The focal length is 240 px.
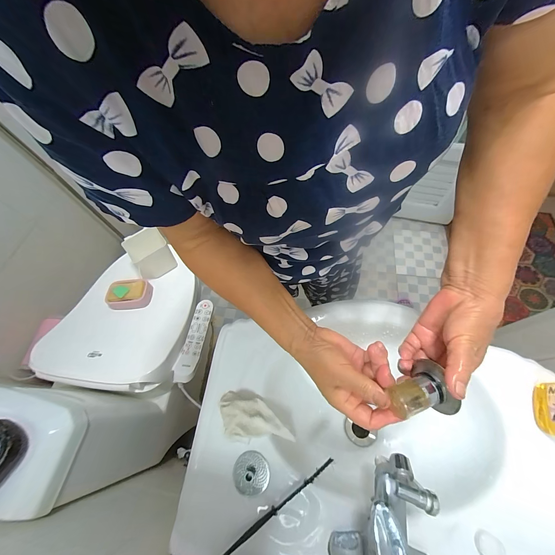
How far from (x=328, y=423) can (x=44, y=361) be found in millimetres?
752

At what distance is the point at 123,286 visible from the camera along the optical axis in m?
0.757

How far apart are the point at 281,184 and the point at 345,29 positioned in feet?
0.347

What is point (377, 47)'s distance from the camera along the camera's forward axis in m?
0.167

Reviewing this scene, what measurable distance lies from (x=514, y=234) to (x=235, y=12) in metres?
0.313

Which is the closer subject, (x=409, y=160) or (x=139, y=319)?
(x=409, y=160)

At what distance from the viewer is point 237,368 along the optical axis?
1.449 feet

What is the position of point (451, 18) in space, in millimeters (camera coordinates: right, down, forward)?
(114, -170, 160)

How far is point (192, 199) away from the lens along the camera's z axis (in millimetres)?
223

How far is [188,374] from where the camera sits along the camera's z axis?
679mm

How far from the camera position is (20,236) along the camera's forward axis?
2.881ft

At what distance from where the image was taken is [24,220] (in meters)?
0.930

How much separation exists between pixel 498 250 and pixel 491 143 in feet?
0.369

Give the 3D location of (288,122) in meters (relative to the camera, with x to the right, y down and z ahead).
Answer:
(0.009, -0.121, 0.191)

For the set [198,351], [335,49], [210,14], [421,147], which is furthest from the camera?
[198,351]

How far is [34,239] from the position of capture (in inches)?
37.15

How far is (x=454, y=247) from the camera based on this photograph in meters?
0.290

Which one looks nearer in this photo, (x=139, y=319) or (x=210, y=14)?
(x=210, y=14)

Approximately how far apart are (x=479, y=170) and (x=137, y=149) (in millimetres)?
335

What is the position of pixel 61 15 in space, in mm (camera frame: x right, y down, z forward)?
(-113, -136, 127)

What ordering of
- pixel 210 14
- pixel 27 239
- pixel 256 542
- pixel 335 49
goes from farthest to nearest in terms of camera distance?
pixel 27 239 → pixel 256 542 → pixel 335 49 → pixel 210 14

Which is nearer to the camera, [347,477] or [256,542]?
[256,542]

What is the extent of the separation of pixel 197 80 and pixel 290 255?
218 millimetres
